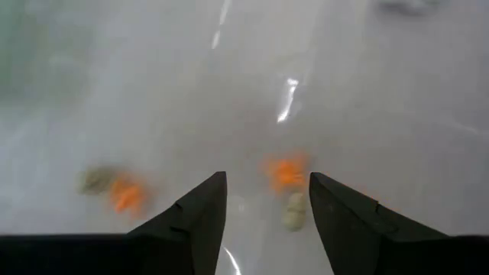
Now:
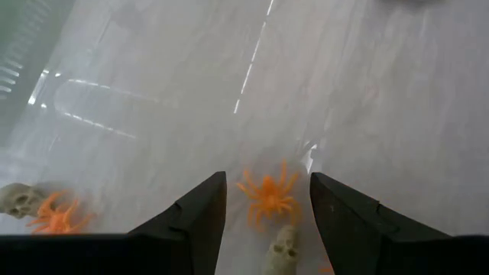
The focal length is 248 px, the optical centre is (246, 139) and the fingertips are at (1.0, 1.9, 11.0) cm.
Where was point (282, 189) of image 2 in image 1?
[294, 168]
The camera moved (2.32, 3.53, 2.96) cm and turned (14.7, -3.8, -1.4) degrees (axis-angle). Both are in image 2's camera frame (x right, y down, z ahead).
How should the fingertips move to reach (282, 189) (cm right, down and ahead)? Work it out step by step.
Match in image 1: (294, 168)
Lens distortion: small
Without the rotation = (294, 168) rotated by (-14.7, 3.8, 1.4) degrees = (314, 239)
Parallax in y = 239 - 189 = 50 px
Pixels from centre = 239 - 139 = 100 px
Depth = (focal length · move down - pixels from centre · move ahead) / parallax = (248 · 3.53 - 100 · 2.96) / 50 = (875.44 - 296) / 50 = 579.44 / 50 = 11.6 cm
Right of the camera = (x - centre x) · depth / focal length = (282 - 246) · 11.6 / 248 = 1.7 cm
Down from the camera = (y - centre y) · depth / focal length = (189 - 139) · 11.6 / 248 = 2.3 cm
Offset = (right, down, depth) - fingertips = (1.7, 2.3, 11.6) - (1.0, 1.9, 11.0) = (0.7, 0.4, 0.6) cm
Between the fingers? yes
